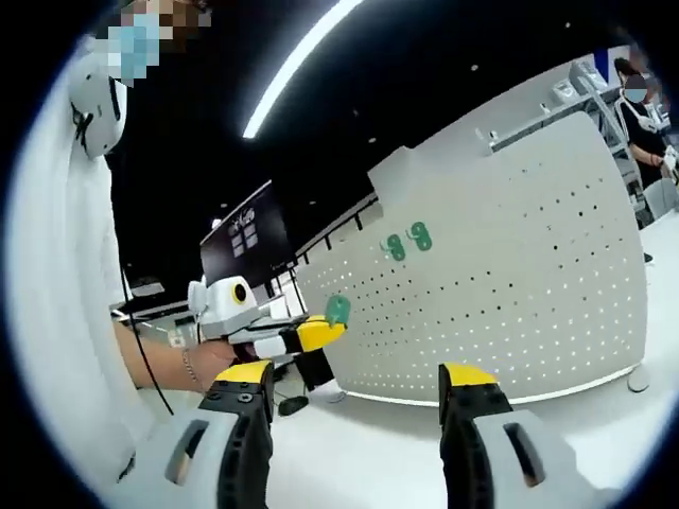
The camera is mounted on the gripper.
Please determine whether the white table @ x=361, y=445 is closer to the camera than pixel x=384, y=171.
yes
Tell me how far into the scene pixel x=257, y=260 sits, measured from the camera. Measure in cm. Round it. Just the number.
82
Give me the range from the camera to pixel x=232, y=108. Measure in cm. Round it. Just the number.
155
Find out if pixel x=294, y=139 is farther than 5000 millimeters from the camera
no
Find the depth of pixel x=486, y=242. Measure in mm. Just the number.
261
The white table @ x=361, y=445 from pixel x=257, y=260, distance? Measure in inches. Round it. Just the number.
29
